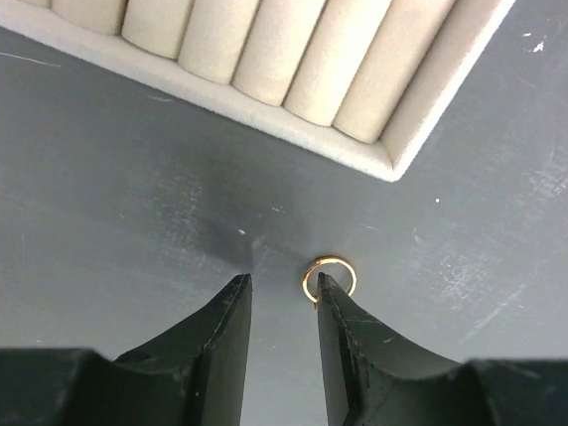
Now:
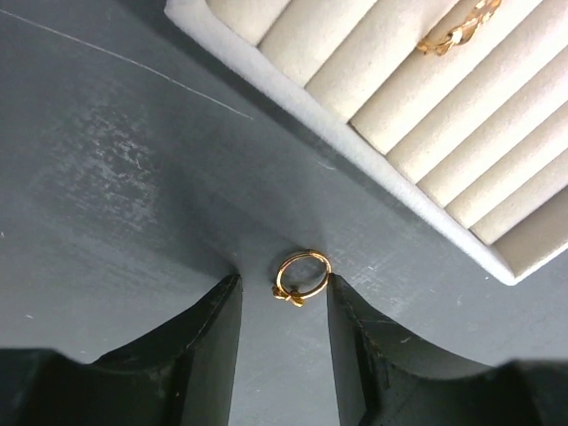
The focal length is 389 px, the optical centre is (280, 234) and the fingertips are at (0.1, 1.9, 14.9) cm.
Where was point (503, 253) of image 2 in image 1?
[385, 145]
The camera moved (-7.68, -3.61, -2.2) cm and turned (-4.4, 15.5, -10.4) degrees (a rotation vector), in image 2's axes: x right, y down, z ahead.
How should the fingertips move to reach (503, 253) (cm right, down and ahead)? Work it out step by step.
Same point in image 1: (385, 145)
Lens distortion: small
With the camera's turn undone = (385, 145) rotated by (4.4, -15.5, 10.4) degrees = (295, 128)
Shift in x = 295 - 503 = -208 px
Pixels from centre = 295 - 280 = 15 px
Depth = (focal length * move right - pixels from centre * move ahead) / shift = (389 * (-7.68) - 15 * (-2.2)) / (-208) = (-2987.52 - (-33)) / (-208) = -2954.52 / (-208) = 14.2 cm
Right of the camera ~ 8.3 cm
Down from the camera ~ 0.7 cm
Offset = (right, down, depth) - fingertips = (8.3, 0.7, 14.2) - (0.1, 1.9, 14.9) = (8.2, -1.2, -0.7) cm
Between the fingers? no
